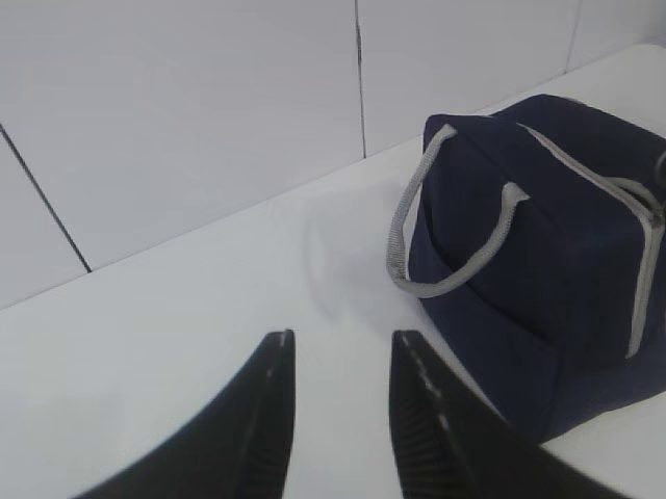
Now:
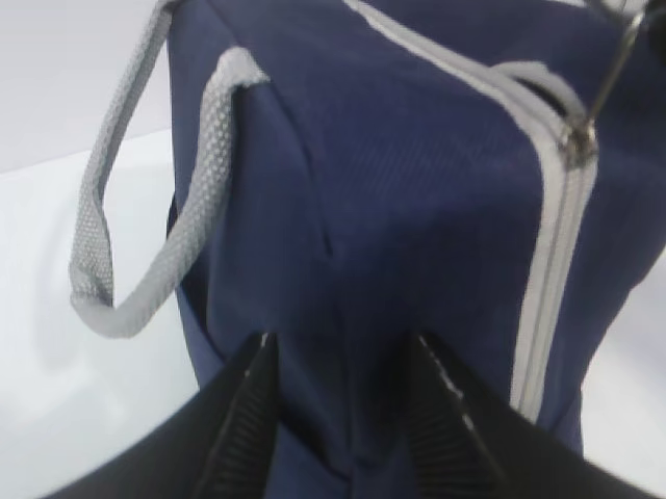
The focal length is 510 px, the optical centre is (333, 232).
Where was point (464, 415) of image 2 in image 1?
on the gripper
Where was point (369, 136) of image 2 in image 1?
[590, 231]
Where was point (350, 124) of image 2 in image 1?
[581, 225]
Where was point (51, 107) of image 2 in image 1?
[295, 157]
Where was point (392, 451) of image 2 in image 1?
[594, 348]
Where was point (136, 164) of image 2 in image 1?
[347, 191]
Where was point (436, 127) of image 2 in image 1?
[616, 226]
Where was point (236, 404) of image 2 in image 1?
on the gripper
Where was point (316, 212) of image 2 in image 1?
[573, 259]
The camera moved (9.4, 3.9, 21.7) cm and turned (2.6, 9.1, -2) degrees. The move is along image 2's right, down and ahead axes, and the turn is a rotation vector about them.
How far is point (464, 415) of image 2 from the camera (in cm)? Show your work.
Same point in image 1: it moves with the camera, so can't triangulate
Depth by eye ≈ 8.1 cm
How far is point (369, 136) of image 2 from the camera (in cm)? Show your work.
Same point in image 1: (590, 231)
Lens distortion: small
With the camera's turn undone = (590, 231) rotated by (-2.6, -9.1, 2) degrees = (495, 261)
Parallax in x = 495 − 369 = 126 px
Pixels from centre = 495 − 333 = 162 px
Depth = (focal length × move right − pixels from centre × move ahead) ÷ parallax = (510 × 9.4 − 162 × 21.7) ÷ 126 = (4794 − 3515.4) ÷ 126 = 1278.6 ÷ 126 = 10.1 cm
